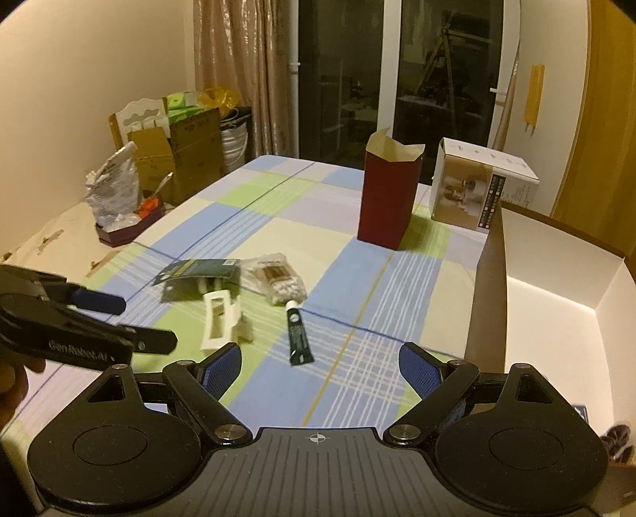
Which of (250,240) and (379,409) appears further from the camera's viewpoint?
(250,240)

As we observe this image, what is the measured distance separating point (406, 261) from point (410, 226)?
0.334 ft

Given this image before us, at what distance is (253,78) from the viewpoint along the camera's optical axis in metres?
1.366

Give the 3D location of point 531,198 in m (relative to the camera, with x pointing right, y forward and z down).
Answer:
(0.377, 0.412, -0.134)

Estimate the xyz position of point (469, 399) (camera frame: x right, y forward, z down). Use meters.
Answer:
(0.046, 0.076, 0.038)

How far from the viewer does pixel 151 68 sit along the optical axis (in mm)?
1318

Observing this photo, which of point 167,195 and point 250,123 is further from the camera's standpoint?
point 250,123

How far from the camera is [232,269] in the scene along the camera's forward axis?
1.225ft

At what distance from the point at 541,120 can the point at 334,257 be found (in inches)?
31.90

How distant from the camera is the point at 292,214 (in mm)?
524

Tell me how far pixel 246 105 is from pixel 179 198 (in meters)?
0.757

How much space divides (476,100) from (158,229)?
69.06 inches

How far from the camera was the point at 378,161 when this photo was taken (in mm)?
372

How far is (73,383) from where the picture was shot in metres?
0.242

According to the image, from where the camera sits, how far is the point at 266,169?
69.1cm

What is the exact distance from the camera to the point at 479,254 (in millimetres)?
441

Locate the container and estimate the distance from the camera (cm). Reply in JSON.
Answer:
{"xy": [557, 302], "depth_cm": 35.1}

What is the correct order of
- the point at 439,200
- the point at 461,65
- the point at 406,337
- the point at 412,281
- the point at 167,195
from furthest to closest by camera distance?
the point at 461,65
the point at 167,195
the point at 439,200
the point at 412,281
the point at 406,337
